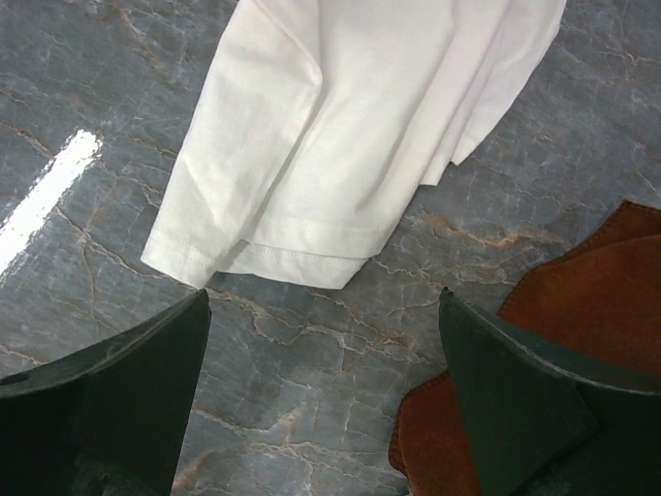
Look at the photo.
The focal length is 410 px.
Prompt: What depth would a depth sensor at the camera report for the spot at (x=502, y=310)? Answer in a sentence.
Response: In this image, the depth of the spot at (x=502, y=310) is roughly 294 millimetres.

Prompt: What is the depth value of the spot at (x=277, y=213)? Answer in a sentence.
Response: The camera depth at the spot at (x=277, y=213) is 246 millimetres.

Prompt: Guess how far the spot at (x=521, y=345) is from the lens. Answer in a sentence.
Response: The range from the camera to the spot at (x=521, y=345) is 95 millimetres.

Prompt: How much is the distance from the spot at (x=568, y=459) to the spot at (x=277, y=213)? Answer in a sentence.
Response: The spot at (x=277, y=213) lies at a distance from the spot at (x=568, y=459) of about 199 millimetres.

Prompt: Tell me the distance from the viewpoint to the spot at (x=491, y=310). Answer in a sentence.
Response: The range from the camera to the spot at (x=491, y=310) is 294 millimetres.

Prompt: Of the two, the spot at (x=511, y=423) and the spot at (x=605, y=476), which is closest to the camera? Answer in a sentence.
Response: In the depth comparison of the spot at (x=511, y=423) and the spot at (x=605, y=476), the closer one is the spot at (x=605, y=476).

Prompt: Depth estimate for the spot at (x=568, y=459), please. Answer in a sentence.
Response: The estimated depth of the spot at (x=568, y=459) from the camera is 71 millimetres.

